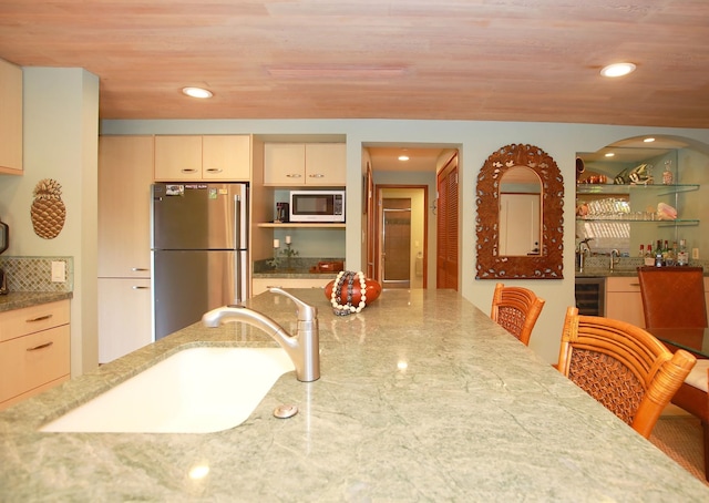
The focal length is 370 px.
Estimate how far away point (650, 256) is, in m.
4.078
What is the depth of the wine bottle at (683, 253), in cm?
391.0
